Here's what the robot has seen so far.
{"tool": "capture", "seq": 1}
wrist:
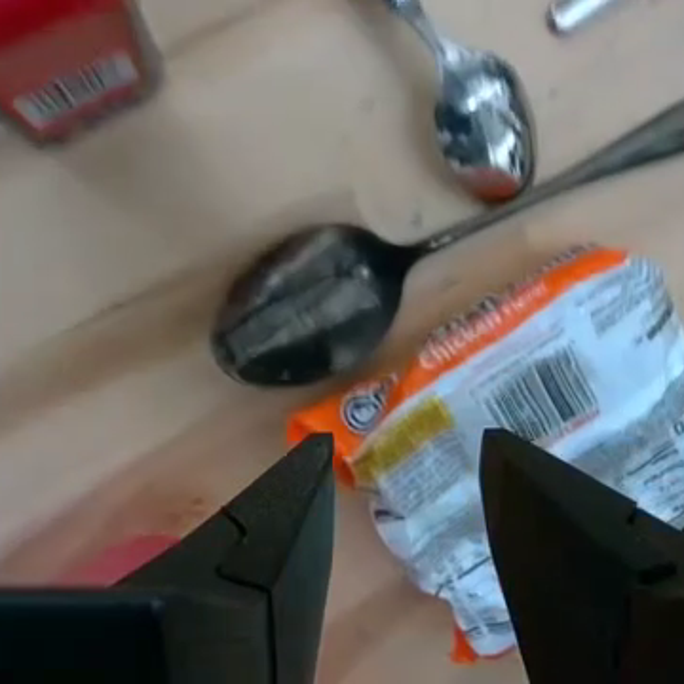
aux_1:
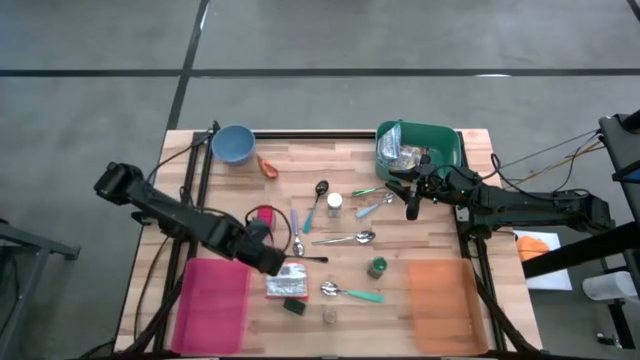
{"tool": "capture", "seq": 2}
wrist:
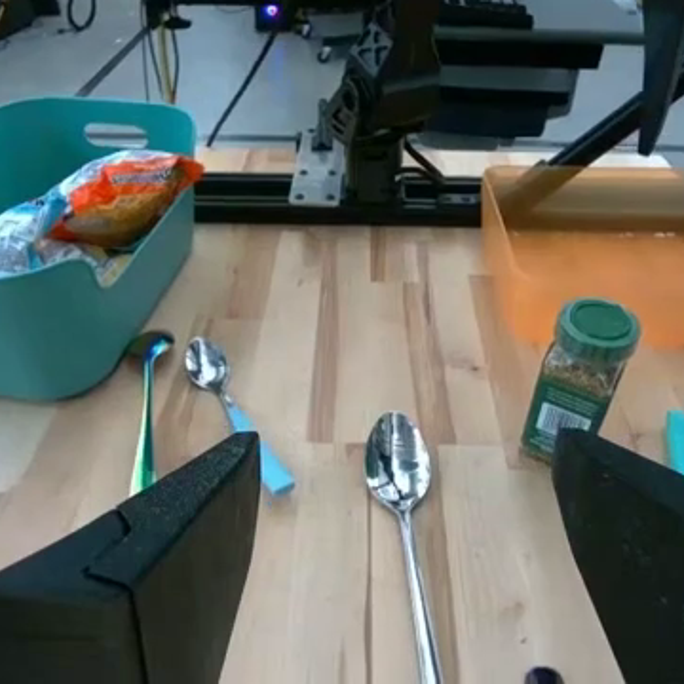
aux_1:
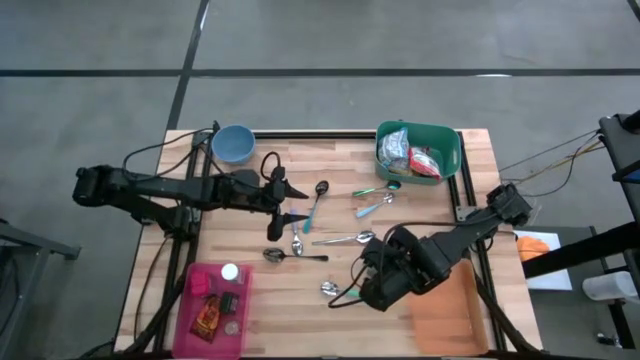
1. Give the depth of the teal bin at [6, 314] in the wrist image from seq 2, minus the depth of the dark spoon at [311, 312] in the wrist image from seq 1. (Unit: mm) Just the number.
190
